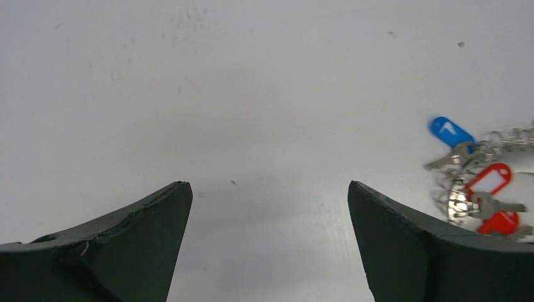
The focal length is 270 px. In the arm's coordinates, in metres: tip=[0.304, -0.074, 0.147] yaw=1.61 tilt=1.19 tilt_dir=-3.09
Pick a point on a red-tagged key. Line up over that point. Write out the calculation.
Red-tagged key: at (494, 177)
Spot straight below the gripper: (272, 211)
Gap right in the image: about 0.210 m
Gap up in the image: about 0.029 m
Image right, in the arm's axes = (cos(yaw), sin(yaw)) = (cos(1.61), sin(1.61)) = (-0.039, 0.999)
Image up, in the arm's axes = (-sin(yaw), cos(yaw)) = (-0.999, -0.039)
Move = gap right * image right + gap up * image up = 0.210 * (-0.039, 0.999) + 0.029 * (-0.999, -0.039) = (-0.037, 0.209) m
Target = tip + move = (0.304, -0.074) + (-0.037, 0.209) = (0.267, 0.135) m
Length of the move = sqrt((-0.037)^2 + 0.209^2) = 0.212 m
Lined up before moving (within 0.02 m)? 0.212 >= 0.02, so no
